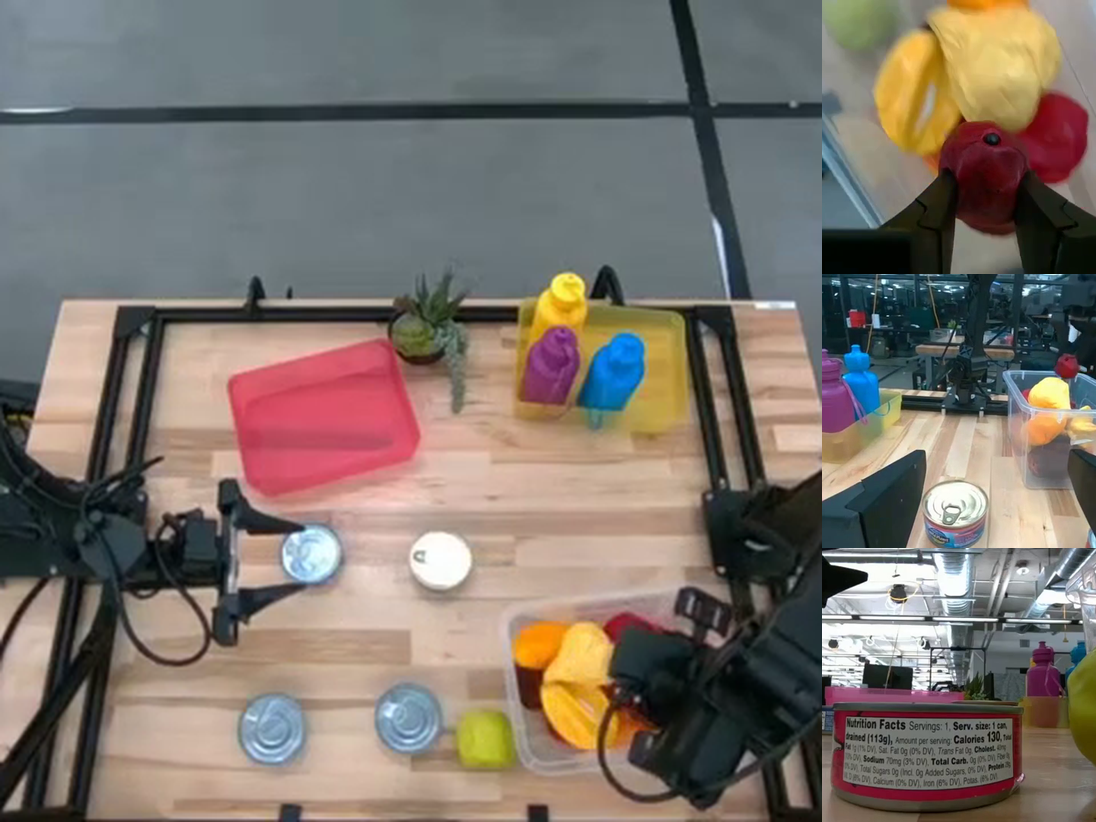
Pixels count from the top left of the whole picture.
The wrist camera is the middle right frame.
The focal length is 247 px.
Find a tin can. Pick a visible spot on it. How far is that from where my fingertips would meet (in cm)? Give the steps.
Where the fingertips would meet: pixel (1001, 456), depth ≈ 11.0 cm
Tin can: pixel (954, 511), depth ≈ 30.9 cm
Forward = object depth - fingertip depth = 30.9 - 11.0 = 19.9 cm
Right of the fingertips ≈ -4.0 cm
Down from the fingertips ≈ 10.5 cm
Total distance = √(forward² + right² + down²) = √(19.9² + (-4.0)² + 10.5²) = 22.9 cm
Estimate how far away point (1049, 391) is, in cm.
38.4
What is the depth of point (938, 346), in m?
2.041
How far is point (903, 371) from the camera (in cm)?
435.4
